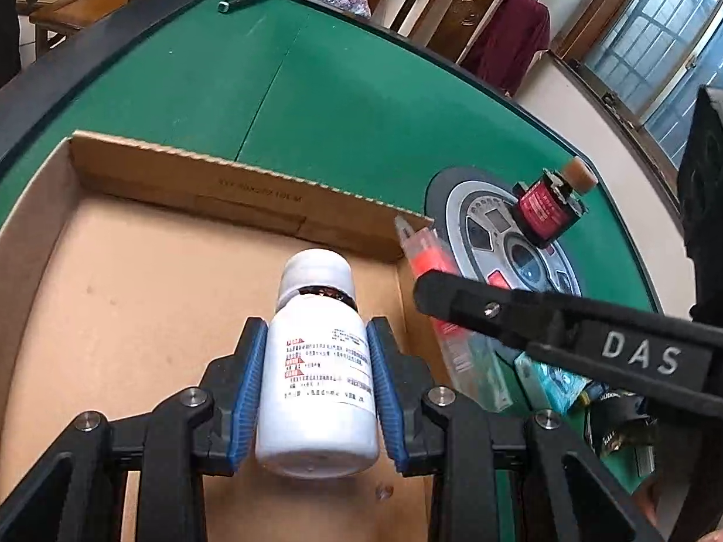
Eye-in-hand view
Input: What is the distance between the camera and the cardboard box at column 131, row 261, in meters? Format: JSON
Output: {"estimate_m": 0.156}
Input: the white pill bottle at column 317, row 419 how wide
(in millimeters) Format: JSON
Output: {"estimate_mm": 31}
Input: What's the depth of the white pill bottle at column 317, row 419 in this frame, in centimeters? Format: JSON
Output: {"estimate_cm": 8.3}
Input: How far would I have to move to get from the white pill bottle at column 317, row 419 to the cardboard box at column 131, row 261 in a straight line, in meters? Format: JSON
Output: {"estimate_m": 0.120}
